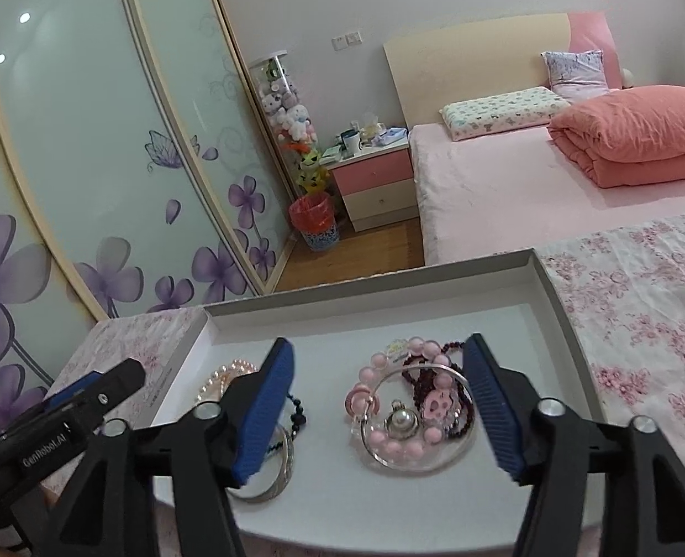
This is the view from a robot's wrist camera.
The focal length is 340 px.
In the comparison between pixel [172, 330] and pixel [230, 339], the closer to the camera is pixel [230, 339].
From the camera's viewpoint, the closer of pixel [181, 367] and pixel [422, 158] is pixel [181, 367].
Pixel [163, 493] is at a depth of 20.4 centimetres.
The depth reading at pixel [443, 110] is 165.8 centimetres.
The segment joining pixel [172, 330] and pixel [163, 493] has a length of 23.5 centimetres.
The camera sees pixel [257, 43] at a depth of 174.1 centimetres.
